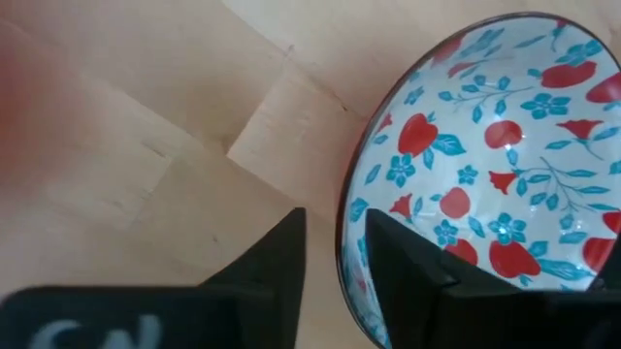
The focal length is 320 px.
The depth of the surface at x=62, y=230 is 117mm.
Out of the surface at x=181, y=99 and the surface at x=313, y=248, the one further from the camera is the surface at x=313, y=248.
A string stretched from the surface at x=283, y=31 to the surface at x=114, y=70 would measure 64mm.
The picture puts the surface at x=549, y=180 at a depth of 132mm.
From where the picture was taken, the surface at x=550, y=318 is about 37mm away.
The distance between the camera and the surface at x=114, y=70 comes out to 112mm.
